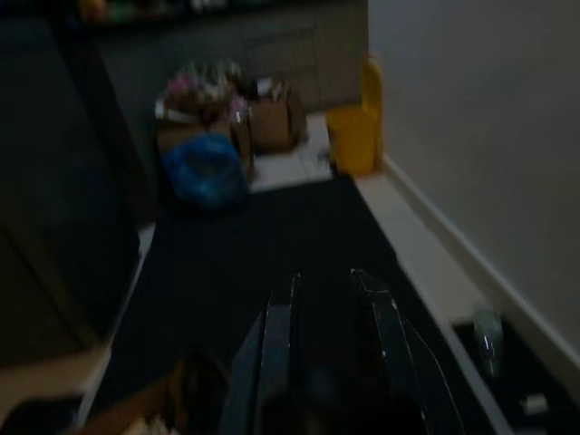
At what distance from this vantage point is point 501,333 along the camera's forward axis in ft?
2.870

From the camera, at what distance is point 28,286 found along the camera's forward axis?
889mm

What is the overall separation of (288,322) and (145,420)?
0.817 meters

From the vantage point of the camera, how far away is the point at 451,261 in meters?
1.143

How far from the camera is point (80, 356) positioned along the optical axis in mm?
1020

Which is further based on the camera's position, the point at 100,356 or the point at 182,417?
the point at 100,356

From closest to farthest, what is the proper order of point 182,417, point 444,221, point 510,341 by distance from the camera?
point 182,417 < point 510,341 < point 444,221

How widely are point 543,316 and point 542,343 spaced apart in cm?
5.8

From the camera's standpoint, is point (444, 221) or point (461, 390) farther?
point (444, 221)

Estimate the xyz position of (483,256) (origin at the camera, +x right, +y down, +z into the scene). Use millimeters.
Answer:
(518, 112, 994)

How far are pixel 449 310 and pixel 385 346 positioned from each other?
101.9cm

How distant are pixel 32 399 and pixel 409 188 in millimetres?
1329

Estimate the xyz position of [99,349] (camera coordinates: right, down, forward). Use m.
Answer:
(-0.542, 0.378, 1.031)

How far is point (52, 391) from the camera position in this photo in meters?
0.937

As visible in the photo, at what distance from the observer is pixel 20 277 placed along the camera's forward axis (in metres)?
0.875

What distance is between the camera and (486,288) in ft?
3.248

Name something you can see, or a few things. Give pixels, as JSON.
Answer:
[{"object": "yellow bin", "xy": [352, 136]}, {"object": "blue bag", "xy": [209, 172]}]

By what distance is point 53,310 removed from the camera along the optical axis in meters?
0.930
